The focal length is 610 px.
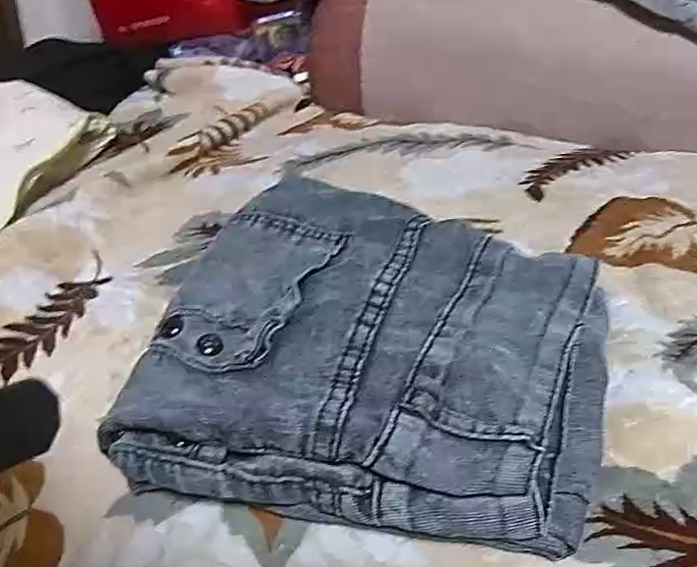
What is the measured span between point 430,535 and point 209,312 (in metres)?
0.159

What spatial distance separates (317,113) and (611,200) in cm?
37.9

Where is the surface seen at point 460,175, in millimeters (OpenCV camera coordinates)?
(94, -96, 517)

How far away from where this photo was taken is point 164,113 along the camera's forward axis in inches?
28.58

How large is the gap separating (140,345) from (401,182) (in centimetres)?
25.6

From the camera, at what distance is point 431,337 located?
28.8cm

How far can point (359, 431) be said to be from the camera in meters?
0.246

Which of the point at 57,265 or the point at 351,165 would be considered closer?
the point at 57,265

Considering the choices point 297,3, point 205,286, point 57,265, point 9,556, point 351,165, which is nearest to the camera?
point 9,556

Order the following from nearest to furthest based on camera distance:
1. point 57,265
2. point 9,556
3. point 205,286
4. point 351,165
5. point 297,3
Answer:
point 9,556
point 205,286
point 57,265
point 351,165
point 297,3

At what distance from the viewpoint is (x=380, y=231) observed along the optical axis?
1.153ft

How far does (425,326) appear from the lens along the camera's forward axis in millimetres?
295

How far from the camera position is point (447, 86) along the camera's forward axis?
655 millimetres

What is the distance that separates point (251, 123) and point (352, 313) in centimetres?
43.6

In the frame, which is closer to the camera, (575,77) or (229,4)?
(575,77)

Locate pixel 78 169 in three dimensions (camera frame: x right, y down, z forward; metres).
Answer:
(-0.321, -0.145, 0.656)

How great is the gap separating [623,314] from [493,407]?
0.458ft

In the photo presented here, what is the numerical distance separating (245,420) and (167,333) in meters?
0.075

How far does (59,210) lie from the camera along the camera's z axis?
47.8 cm

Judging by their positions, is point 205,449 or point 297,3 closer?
point 205,449

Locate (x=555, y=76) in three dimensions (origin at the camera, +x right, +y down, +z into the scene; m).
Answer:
(0.207, -0.231, 0.598)

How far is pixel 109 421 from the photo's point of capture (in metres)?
0.271

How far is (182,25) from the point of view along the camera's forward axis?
756 mm
